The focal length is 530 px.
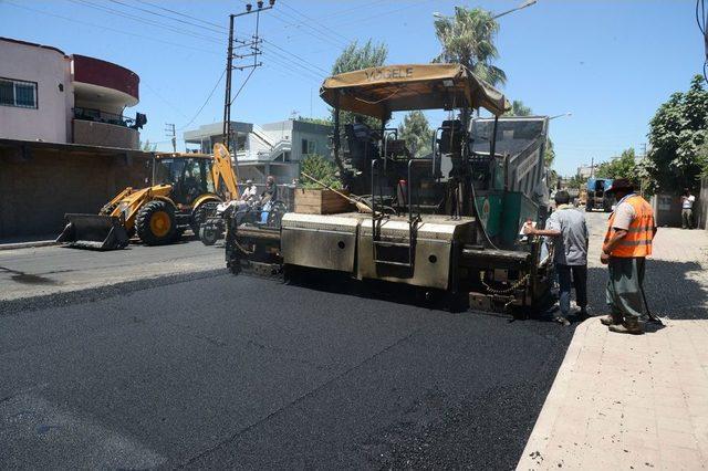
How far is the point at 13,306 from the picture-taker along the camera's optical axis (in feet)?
19.6

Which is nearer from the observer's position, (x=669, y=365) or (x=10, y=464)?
(x=10, y=464)

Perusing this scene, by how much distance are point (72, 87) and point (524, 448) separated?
20.6 metres

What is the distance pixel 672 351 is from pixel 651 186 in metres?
19.4

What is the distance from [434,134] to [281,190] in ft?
25.8

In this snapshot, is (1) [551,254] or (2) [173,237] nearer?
(1) [551,254]

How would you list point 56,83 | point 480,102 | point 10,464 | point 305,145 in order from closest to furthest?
point 10,464 < point 480,102 < point 56,83 < point 305,145

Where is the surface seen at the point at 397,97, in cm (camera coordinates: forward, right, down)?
(718, 60, -188)

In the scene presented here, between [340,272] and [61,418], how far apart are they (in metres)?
3.91

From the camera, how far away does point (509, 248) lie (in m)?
7.33

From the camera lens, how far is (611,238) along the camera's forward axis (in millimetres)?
5254

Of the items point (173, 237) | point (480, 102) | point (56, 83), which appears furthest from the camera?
point (56, 83)

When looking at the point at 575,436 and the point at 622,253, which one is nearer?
the point at 575,436

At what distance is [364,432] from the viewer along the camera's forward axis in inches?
130

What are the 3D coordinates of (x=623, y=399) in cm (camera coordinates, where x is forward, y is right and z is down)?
(380, 195, 119)

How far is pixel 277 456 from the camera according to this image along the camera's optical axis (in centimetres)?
300

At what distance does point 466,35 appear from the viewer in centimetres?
2289

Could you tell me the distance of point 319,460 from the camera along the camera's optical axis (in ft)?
9.74

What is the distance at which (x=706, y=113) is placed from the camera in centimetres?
1955

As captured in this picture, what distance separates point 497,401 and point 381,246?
2.56 m

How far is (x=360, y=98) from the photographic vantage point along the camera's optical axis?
7219 millimetres

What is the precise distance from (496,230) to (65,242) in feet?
37.9

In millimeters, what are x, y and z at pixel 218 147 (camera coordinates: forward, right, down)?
(14602, -3767, -2445)
